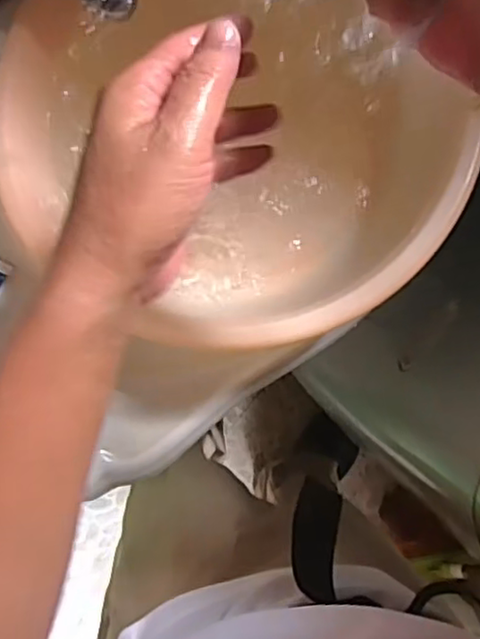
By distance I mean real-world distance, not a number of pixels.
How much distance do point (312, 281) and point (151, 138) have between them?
1.156 feet

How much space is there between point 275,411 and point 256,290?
31.88 inches

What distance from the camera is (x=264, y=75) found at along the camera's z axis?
1.759 ft

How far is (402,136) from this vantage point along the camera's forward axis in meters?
0.552

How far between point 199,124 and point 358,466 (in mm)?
1134

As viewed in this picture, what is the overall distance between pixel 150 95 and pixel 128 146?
0.107 feet

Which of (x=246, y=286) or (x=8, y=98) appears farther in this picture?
(x=246, y=286)

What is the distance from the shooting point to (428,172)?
1.824 ft

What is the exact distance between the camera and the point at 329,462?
1.292 metres

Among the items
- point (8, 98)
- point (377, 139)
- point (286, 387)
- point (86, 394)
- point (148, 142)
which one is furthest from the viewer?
point (286, 387)

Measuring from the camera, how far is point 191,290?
22.50 inches

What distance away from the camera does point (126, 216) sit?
0.248 m

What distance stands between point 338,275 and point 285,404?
75.9 centimetres

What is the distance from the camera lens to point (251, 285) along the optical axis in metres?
0.578

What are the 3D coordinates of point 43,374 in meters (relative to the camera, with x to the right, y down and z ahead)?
(-0.078, 0.022, 0.261)

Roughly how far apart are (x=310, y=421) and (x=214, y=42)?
3.534ft

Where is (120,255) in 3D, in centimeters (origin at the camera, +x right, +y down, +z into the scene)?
(-4.7, -2.5, 25.4)

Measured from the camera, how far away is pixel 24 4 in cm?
50.1

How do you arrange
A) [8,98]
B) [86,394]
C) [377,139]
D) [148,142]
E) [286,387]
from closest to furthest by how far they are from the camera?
1. [148,142]
2. [86,394]
3. [8,98]
4. [377,139]
5. [286,387]

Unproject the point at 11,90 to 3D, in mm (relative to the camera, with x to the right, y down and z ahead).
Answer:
(-181, -181, 504)

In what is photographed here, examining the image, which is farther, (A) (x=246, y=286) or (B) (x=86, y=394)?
(A) (x=246, y=286)

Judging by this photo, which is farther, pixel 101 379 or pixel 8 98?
pixel 8 98

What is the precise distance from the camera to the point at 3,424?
0.260m
